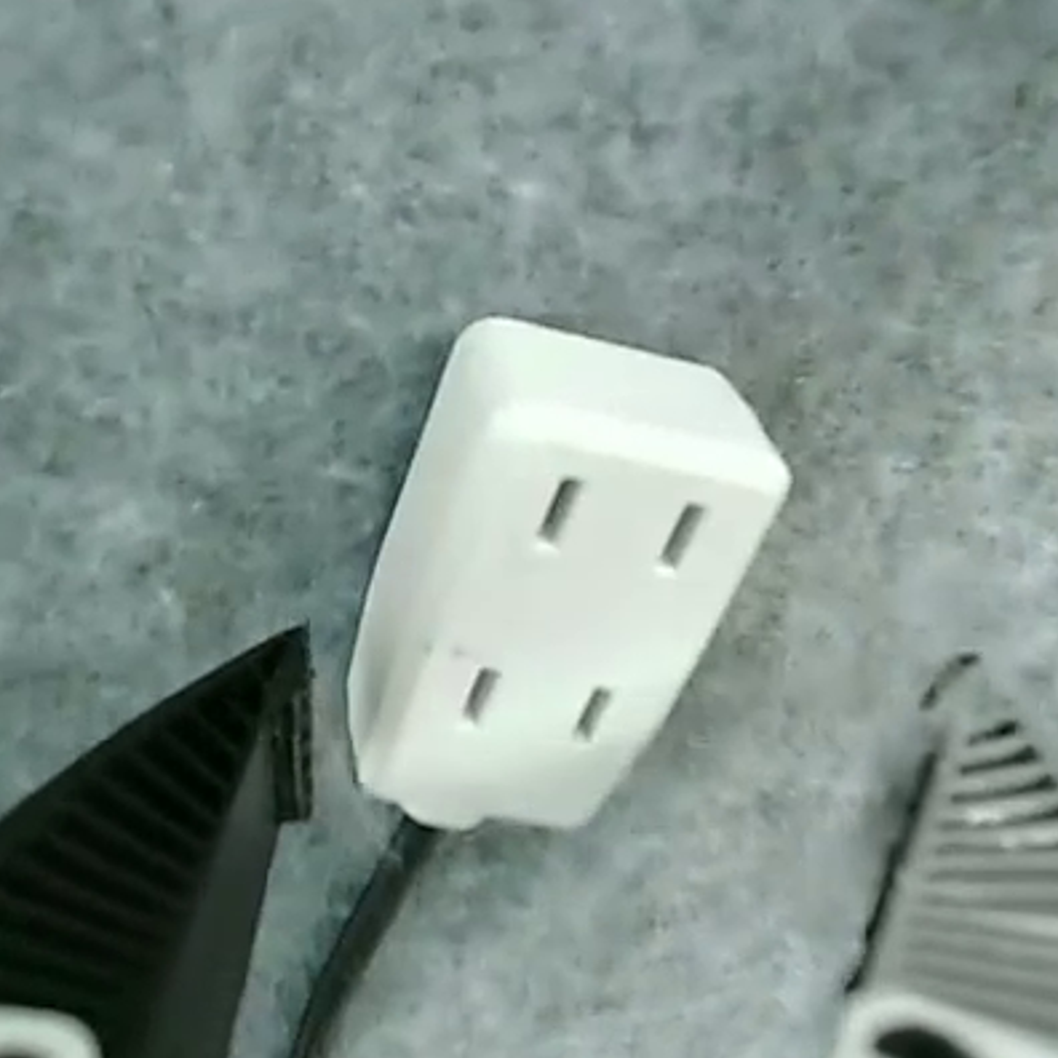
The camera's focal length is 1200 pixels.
1. Please work out how wide the outlet socket is.
A. 6.6 centimeters
B. 3.3 centimeters
B. 3.3 centimeters
2. how long is the outlet socket actually, not in the image
A. 7.6 centimeters
B. 3.4 centimeters
C. 5.1 centimeters
D. 2.3 centimeters
C. 5.1 centimeters
3. Along the viewing direction, how far away is the outlet socket?
A. 6.2 centimeters
B. 10.8 centimeters
B. 10.8 centimeters
